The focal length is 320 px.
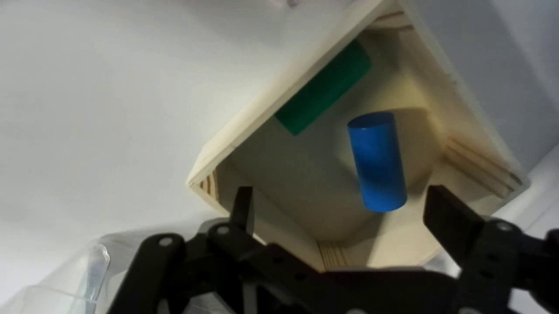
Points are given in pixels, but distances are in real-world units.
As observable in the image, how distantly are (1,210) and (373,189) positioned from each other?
25.5cm

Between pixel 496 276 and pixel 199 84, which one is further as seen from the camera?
pixel 199 84

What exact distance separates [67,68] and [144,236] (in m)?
0.126

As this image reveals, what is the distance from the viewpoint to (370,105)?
218mm

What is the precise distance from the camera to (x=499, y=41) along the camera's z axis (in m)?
0.212

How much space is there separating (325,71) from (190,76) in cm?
8.5

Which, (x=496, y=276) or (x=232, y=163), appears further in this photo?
(x=232, y=163)

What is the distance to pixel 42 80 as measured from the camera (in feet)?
0.637

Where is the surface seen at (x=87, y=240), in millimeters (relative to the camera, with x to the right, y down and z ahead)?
(-144, 61, 238)

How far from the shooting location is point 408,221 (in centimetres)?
22.7

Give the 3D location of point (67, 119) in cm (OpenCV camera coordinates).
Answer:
(-13.7, -2.5, 20.4)

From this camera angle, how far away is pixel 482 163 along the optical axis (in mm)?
201

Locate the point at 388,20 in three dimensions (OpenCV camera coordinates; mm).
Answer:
(54, -70, 163)

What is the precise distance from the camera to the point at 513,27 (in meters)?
0.210

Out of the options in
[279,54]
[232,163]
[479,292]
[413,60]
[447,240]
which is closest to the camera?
[479,292]

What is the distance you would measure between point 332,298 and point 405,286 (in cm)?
2.8

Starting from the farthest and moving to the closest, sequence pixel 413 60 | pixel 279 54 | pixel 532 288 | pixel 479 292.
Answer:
pixel 279 54, pixel 413 60, pixel 532 288, pixel 479 292

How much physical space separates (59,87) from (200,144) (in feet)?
0.296

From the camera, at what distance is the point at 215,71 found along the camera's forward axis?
0.663ft

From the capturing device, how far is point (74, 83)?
197mm

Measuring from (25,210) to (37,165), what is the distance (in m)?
0.038

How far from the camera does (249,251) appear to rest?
9.9 centimetres

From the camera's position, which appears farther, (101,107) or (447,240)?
(101,107)
